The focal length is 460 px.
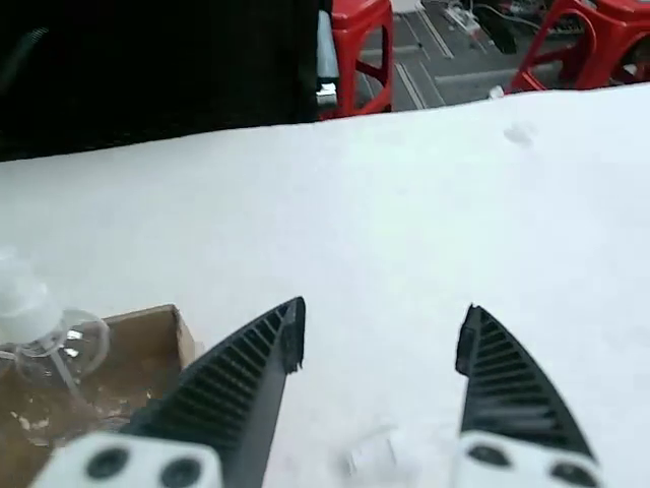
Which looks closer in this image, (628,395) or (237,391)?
(237,391)

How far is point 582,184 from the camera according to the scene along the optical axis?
0.394 m

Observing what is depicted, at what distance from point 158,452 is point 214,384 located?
0.072ft

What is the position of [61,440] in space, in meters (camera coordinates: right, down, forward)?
(-0.157, 0.113, 0.264)

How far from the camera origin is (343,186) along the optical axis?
393 mm

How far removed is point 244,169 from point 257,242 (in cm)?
8.4

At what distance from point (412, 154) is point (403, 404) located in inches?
8.98

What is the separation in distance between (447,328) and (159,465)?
26.2 cm

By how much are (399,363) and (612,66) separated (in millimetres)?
1516

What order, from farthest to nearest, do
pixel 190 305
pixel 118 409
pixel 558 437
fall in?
1. pixel 190 305
2. pixel 118 409
3. pixel 558 437

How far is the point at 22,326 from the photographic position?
18.6 centimetres

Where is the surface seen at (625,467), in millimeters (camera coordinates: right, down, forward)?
(166, 127, 260)

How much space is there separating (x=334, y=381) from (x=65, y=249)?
9.22 inches

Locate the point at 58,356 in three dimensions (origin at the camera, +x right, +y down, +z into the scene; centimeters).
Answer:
(-12.4, 5.0, 20.6)

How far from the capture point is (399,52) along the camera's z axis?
1.918m

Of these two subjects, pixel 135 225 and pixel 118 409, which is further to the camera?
pixel 135 225

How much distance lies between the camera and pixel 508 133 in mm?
434

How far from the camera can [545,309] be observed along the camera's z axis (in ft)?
1.051

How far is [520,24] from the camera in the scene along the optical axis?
2.049 metres

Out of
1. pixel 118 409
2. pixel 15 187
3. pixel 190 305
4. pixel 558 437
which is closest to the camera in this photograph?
pixel 558 437

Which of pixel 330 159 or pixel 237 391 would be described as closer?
pixel 237 391

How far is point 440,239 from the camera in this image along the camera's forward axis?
14.11 inches

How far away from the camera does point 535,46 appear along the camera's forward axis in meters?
1.623
